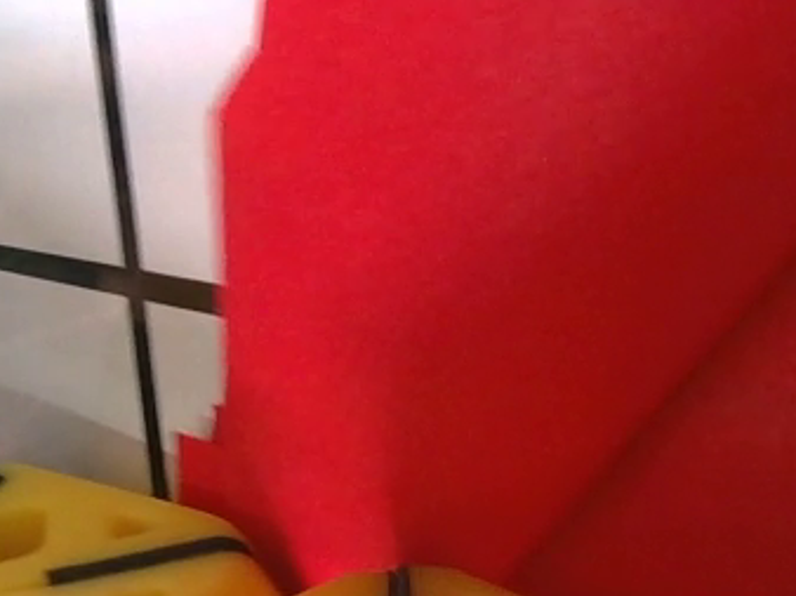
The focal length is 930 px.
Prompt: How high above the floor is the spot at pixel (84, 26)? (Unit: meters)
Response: about 0.00 m

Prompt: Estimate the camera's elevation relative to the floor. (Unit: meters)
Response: about 0.07 m

